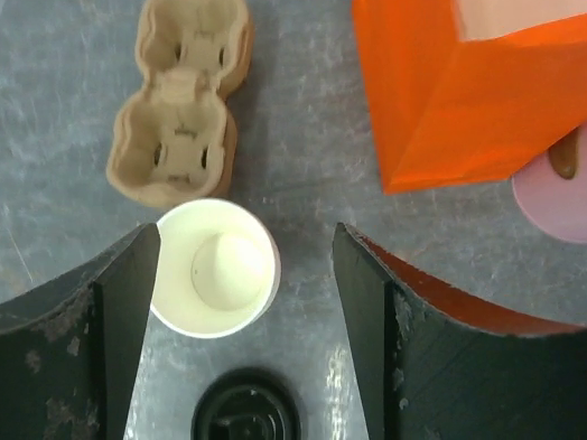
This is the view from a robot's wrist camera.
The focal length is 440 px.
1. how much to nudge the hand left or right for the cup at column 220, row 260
left: 0.022 meters
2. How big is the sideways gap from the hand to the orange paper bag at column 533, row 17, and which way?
right: 0.104 meters
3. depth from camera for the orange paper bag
0.155 meters
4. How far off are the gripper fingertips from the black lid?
0.269 meters
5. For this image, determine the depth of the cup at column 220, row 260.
0.352 meters
